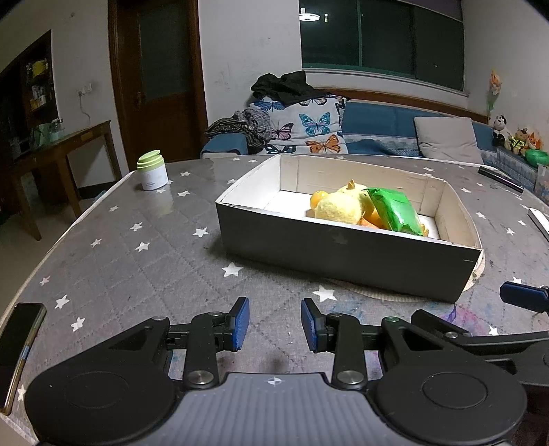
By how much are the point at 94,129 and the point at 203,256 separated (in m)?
2.228

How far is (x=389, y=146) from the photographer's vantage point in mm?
1798

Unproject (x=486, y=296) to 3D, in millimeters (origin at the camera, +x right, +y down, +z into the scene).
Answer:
(249, 81, 214)

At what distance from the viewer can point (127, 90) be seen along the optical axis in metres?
1.850

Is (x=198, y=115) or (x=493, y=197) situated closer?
(x=493, y=197)

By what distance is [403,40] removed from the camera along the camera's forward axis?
79.68 inches

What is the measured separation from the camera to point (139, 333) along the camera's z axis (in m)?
0.077

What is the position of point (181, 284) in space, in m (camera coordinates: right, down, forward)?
(-0.104, 0.067, 0.268)

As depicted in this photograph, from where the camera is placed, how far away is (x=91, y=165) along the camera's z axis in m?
2.137

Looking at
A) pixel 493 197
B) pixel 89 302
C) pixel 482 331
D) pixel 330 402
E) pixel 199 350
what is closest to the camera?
pixel 330 402

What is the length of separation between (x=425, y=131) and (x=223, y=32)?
5.851 feet

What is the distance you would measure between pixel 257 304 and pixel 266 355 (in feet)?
0.191

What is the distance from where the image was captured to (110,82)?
1728 mm

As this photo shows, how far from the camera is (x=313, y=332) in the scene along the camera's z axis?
0.323ft

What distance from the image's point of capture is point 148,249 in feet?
1.078

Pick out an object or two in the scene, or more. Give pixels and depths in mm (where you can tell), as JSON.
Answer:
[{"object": "dark cardboard box", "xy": [342, 254], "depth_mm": 238}, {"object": "yellow plush duck", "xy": [340, 207], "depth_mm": 263}, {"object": "green packet", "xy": [395, 212], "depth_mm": 231}, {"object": "green lid", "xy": [150, 159], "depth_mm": 488}, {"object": "phone", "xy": [18, 348]}]

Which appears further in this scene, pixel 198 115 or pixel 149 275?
pixel 198 115

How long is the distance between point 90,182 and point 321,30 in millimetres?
2911
